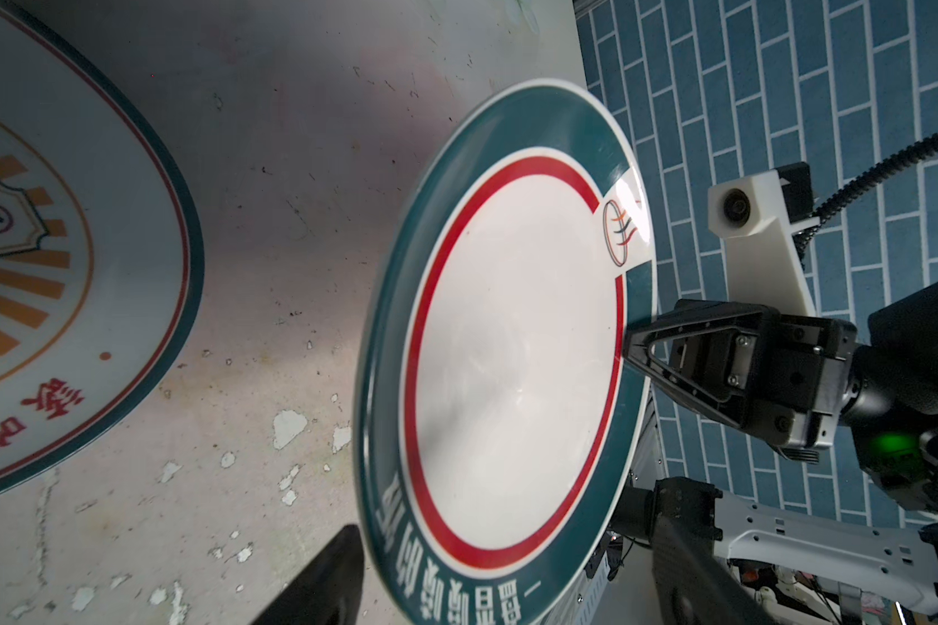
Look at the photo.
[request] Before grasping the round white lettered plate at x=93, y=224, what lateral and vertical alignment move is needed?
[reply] 0.182 metres left, 0.050 metres up
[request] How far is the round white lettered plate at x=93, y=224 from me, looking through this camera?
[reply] 0.167 metres
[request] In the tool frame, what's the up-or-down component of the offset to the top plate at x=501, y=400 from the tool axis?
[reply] 0.006 metres up
